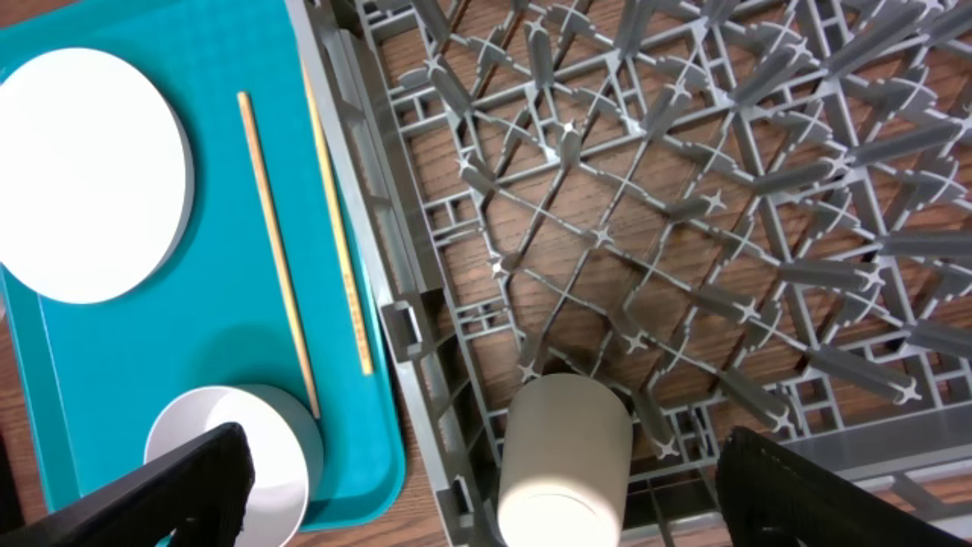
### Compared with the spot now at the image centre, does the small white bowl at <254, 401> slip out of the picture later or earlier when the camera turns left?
Later.

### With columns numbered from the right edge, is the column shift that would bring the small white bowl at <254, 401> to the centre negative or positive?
Negative.

